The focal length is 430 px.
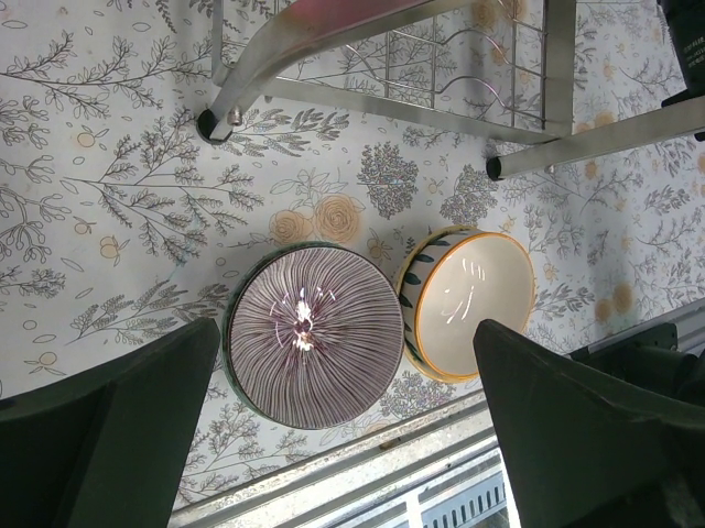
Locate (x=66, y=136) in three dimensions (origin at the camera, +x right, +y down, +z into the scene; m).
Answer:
(-0.175, -0.081, 0.256)

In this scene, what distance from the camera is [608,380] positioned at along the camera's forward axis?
0.090m

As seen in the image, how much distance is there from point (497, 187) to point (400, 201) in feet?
0.373

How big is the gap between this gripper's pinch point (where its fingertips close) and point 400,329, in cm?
13.9

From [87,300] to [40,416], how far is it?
0.762 feet

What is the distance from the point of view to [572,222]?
468 millimetres

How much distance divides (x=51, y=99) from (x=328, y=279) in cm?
20.1

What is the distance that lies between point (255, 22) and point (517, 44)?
26.6 cm

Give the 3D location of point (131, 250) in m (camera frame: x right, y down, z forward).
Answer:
(-0.144, -0.013, 0.275)

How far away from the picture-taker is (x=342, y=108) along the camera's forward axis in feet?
1.098

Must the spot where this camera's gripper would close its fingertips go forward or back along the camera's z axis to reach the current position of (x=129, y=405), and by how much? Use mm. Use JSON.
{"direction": "back", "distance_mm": 59}

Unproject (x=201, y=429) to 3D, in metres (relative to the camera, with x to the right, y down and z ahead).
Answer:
(-0.108, 0.112, 0.298)

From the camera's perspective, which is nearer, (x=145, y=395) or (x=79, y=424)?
(x=79, y=424)

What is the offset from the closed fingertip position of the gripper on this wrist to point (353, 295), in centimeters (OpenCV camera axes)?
(0.2, -0.1, 15.3)

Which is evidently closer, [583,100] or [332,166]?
[332,166]

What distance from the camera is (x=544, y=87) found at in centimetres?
36.8

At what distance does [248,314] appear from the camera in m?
0.272

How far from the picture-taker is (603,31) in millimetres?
482

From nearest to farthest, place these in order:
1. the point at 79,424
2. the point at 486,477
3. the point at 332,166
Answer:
the point at 79,424
the point at 332,166
the point at 486,477

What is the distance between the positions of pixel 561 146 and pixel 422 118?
114mm

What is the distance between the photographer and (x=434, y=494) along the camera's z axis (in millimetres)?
394

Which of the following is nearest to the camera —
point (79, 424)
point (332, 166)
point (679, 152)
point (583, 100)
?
point (79, 424)

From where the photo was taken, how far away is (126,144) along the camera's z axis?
0.271m

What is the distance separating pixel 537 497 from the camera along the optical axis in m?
0.100

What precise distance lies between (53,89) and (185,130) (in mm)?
76

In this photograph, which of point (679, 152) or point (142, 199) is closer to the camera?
point (142, 199)

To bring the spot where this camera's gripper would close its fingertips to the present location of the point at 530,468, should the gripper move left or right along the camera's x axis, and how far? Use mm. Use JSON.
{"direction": "right", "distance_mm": 47}
